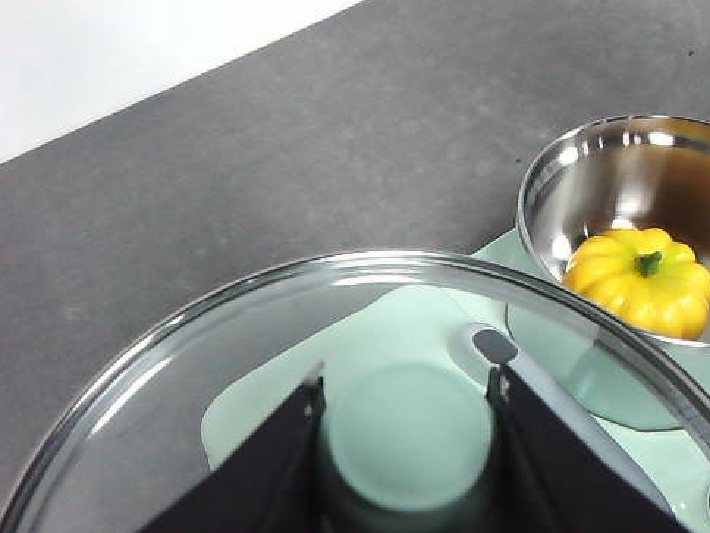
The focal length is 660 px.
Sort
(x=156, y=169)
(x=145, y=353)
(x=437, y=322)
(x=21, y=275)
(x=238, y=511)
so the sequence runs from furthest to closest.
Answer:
(x=156, y=169) → (x=21, y=275) → (x=437, y=322) → (x=145, y=353) → (x=238, y=511)

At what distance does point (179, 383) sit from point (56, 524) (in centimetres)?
3.9

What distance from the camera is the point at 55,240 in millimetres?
565

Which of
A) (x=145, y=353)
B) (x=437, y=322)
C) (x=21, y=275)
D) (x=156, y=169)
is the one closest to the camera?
(x=145, y=353)

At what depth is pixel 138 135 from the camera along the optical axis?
631 millimetres

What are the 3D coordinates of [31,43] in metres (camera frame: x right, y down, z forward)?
(-0.266, -0.185, 0.568)

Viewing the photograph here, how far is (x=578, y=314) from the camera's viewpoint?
17.3 cm

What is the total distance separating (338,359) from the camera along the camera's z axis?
18.3 cm

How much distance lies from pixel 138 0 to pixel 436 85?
0.906 ft

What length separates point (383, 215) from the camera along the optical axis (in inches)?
21.44

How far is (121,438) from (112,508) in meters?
0.015

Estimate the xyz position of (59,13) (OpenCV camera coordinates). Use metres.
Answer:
(-0.243, -0.209, 0.564)

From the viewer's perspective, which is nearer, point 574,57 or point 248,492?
point 248,492

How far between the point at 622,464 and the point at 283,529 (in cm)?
9.6

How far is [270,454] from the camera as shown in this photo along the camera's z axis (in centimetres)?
9.2

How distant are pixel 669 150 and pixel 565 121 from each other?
21.3 cm

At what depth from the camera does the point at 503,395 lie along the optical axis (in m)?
0.106

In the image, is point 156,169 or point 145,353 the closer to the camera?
point 145,353

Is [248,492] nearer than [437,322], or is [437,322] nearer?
[248,492]

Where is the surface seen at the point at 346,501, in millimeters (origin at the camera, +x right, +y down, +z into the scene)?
(-1, 34, 99)

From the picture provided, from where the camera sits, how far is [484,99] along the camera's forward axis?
2.016 feet

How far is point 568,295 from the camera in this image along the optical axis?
6.87 inches

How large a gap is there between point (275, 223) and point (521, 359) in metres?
0.391
